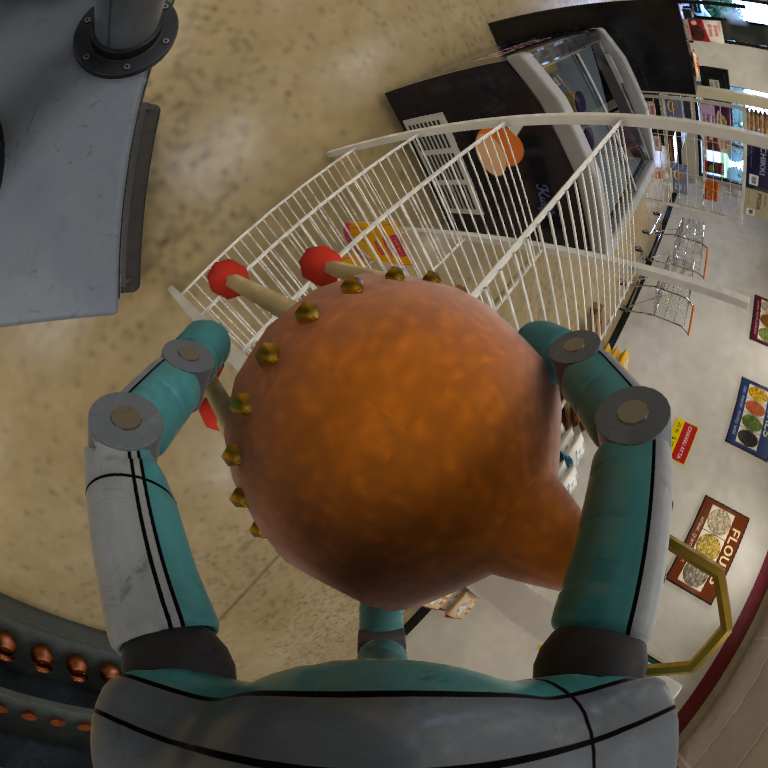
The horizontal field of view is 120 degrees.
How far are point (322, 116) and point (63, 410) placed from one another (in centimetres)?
138.2

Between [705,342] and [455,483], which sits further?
[705,342]

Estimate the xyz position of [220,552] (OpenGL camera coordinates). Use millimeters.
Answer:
(-781, -805, -1514)

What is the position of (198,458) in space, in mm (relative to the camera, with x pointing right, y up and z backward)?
(-729, -293, -1302)

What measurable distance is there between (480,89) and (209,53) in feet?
2.957

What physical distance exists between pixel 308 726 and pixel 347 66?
5.374 ft

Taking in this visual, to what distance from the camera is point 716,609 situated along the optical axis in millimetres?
1877

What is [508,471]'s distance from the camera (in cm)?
8.2

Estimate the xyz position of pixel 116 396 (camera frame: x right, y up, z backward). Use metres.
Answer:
(-0.059, -0.003, -0.067)

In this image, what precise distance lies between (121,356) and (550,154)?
5.076 feet

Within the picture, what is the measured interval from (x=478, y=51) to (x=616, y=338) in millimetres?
3863

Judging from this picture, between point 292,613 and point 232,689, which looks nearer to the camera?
point 232,689

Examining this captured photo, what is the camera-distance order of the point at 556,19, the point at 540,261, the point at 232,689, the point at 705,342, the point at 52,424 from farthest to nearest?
1. the point at 705,342
2. the point at 540,261
3. the point at 556,19
4. the point at 52,424
5. the point at 232,689

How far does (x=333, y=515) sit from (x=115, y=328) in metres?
1.234

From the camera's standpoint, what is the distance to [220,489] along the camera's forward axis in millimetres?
1412

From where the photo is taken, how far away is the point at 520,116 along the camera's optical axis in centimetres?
60.9

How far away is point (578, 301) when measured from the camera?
9.958 feet

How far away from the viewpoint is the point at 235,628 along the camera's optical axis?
175.0 cm

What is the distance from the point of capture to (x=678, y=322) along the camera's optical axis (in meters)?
3.701

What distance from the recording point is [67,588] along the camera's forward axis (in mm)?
1013

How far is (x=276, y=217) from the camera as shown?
117.0 centimetres

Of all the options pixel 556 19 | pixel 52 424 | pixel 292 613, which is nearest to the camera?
pixel 52 424

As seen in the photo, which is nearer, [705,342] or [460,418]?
[460,418]
